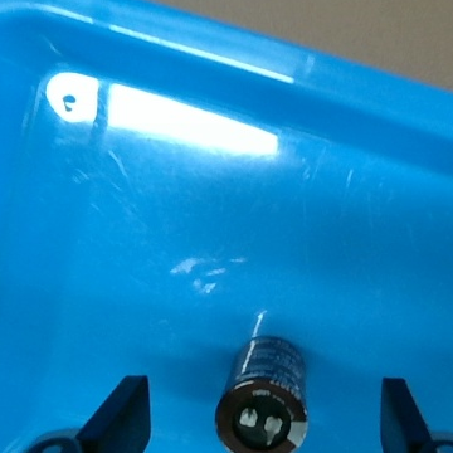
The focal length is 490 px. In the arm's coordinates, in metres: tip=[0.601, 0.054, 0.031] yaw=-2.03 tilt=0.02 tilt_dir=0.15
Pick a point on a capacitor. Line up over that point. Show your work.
Capacitor: at (261, 413)
Spot straight below the gripper: (264, 413)
Gap right in the image: about 0.000 m
Gap up in the image: about 0.004 m
Image right, in the arm's axes = (cos(yaw), sin(yaw)) = (cos(-2.03), sin(-2.03)) = (-0.443, -0.896)
Image up, in the arm's axes = (-sin(yaw), cos(yaw)) = (0.896, -0.443)
Move = gap right * image right + gap up * image up = 0.000 * (-0.443, -0.896) + 0.004 * (0.896, -0.443) = (0.004, -0.002) m
Target = tip + move = (0.601, 0.054) + (0.004, -0.002) = (0.605, 0.052) m
Length of the move = sqrt(0.004^2 + (-0.002)^2) = 0.004 m
Lined up before moving (within 0.02 m)? 0.004 < 0.02, so yes
